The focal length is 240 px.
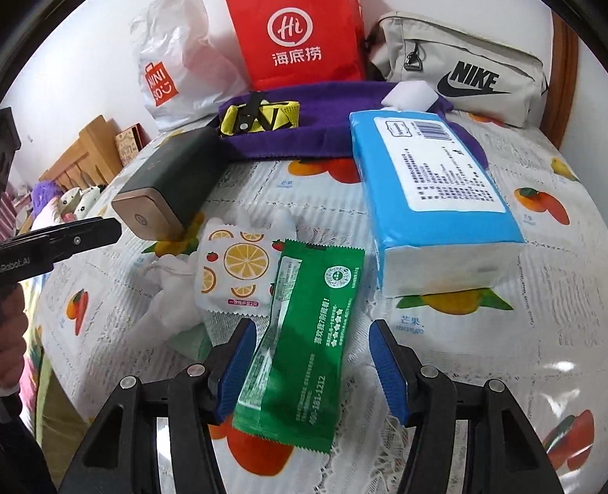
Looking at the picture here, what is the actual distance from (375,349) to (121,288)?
0.237 meters

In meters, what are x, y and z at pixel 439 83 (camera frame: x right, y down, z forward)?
(0.224, -0.281, 0.292)

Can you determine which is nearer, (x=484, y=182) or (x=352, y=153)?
(x=484, y=182)

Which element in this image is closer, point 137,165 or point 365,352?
point 365,352

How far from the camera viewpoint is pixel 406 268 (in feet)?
0.374

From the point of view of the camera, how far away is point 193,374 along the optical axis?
2.73 inches

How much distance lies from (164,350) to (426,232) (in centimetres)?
18.8

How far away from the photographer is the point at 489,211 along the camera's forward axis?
0.337 ft

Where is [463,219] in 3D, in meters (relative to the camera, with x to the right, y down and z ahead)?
(0.080, -0.015, 0.103)

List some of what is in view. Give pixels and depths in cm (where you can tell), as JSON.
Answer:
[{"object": "crumpled white glove", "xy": [166, 281], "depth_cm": 13.4}, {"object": "purple towel", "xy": [308, 124]}, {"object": "tabletop", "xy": [544, 348]}, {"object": "white citrus-print packet", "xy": [233, 266], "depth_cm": 14.6}]

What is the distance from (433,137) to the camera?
15.0 centimetres

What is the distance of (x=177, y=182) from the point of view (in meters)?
0.198

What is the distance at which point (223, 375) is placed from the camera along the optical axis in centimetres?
7.1

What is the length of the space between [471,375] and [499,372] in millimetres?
22

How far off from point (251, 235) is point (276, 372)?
9.0cm

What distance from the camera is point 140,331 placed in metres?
0.121

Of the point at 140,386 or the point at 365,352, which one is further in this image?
the point at 365,352

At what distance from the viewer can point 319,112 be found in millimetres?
335
